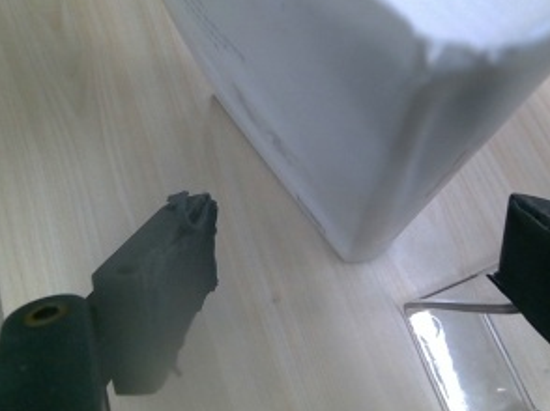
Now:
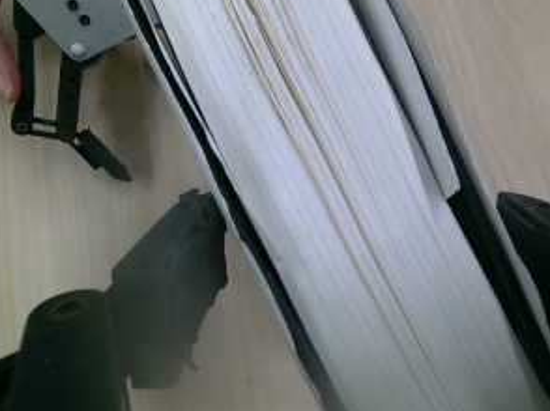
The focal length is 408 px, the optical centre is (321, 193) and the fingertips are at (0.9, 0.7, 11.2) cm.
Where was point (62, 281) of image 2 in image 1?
[72, 260]
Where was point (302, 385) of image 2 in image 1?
[335, 290]
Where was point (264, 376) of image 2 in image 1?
[291, 292]
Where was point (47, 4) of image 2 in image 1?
out of view
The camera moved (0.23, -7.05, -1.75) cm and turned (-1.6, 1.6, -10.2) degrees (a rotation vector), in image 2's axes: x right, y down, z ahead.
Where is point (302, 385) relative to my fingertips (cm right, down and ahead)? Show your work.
In image 1: (335, 290)
Lens distortion: small
Corrected for the turn = (335, 290) rotated by (1.6, -1.6, 10.2) degrees = (307, 278)
Parallax in y = 278 - 385 = -107 px
Pixels from centre = 278 - 193 = 85 px
Depth = (focal length * move down - pixels from centre * move ahead) / parallax = (408 * (-7.05) - 85 * (-1.75)) / (-107) = (-2876.4 - (-148.75)) / (-107) = -2727.65 / (-107) = 25.5 cm
Right of the camera = (x - centre x) * depth / focal length = (302 - 321) * 25.5 / 408 = -1.2 cm
Down from the camera = (y - centre y) * depth / focal length = (385 - 193) * 25.5 / 408 = 12.0 cm
Offset = (right, down, depth) - fingertips = (-1.2, 12.0, 25.5) - (0.9, 0.7, 11.2) = (-2.1, 11.3, 14.3) cm
Between the fingers? no
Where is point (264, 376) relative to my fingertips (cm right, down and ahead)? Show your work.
In image 1: (291, 292)
Lens distortion: small
Corrected for the turn = (291, 292) rotated by (1.6, -1.6, 10.2) degrees = (264, 273)
Parallax in y = 273 - 376 = -103 px
Pixels from centre = 273 - 193 = 80 px
Depth = (focal length * move down - pixels from centre * move ahead) / parallax = (408 * (-7.05) - 80 * (-1.75)) / (-103) = (-2876.4 - (-140)) / (-103) = -2736.4 / (-103) = 26.6 cm
Right of the camera = (x - centre x) * depth / focal length = (264 - 321) * 26.6 / 408 = -3.7 cm
Down from the camera = (y - centre y) * depth / focal length = (376 - 193) * 26.6 / 408 = 11.9 cm
Offset = (right, down, depth) - fingertips = (-3.7, 11.9, 26.6) - (0.9, 0.7, 11.2) = (-4.6, 11.2, 15.4) cm
Between the fingers? no
